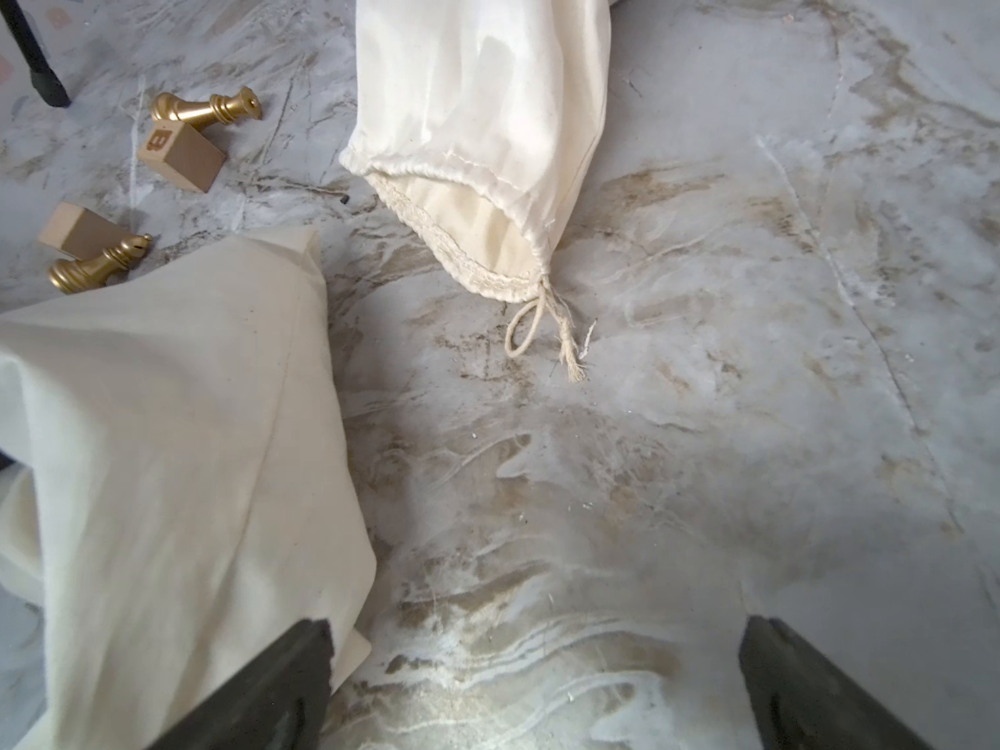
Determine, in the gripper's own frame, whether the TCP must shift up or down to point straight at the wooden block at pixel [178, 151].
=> up
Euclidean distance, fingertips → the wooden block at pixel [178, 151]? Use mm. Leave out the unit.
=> 360
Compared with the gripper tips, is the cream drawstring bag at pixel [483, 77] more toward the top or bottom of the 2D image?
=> top
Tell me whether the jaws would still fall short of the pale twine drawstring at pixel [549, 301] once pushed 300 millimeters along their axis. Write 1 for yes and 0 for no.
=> 0
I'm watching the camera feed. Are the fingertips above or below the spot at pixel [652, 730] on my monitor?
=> above
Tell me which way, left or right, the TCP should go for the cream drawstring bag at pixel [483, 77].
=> left
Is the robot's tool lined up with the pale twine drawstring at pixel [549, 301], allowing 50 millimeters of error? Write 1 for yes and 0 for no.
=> 1
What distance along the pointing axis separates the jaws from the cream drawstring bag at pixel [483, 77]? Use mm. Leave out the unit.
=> 157
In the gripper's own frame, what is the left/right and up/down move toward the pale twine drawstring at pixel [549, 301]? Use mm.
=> 2 right and 32 up
